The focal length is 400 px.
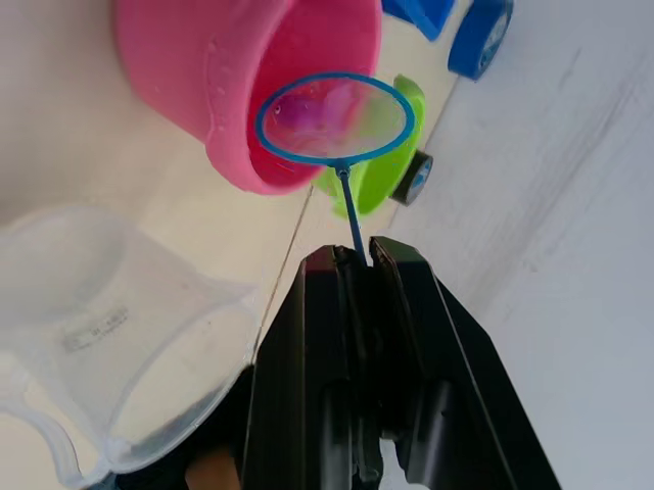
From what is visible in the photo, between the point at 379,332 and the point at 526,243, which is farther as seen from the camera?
the point at 526,243

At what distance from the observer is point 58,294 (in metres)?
0.191

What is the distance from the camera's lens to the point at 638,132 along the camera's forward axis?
59.8 centimetres

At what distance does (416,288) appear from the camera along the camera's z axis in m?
0.068

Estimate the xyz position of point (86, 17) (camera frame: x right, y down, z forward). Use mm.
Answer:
(-95, -88, 155)

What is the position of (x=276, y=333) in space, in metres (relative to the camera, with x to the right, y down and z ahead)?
(-0.008, 0.015, 0.066)

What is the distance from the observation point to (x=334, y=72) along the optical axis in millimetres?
187

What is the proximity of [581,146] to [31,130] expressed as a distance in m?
0.720

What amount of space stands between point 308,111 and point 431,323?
0.135m

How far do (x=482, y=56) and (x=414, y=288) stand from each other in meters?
0.586

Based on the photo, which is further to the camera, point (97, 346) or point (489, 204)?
point (489, 204)

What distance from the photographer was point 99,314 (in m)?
0.188

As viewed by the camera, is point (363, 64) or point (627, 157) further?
point (627, 157)

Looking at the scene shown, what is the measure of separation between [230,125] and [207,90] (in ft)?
0.048

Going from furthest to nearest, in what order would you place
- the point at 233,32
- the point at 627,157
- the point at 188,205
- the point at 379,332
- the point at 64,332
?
the point at 627,157 > the point at 188,205 > the point at 64,332 > the point at 233,32 > the point at 379,332

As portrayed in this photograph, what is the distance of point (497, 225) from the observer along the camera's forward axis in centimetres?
72.9

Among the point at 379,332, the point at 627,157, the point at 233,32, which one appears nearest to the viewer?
the point at 379,332

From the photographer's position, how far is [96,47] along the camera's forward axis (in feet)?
0.537

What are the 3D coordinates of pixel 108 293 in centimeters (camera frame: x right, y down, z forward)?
(-10.6, 2.5, 19.3)

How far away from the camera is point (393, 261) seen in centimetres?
7.2

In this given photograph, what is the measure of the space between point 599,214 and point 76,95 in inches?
28.83

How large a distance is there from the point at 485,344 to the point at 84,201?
209 mm

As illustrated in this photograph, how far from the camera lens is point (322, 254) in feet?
0.270
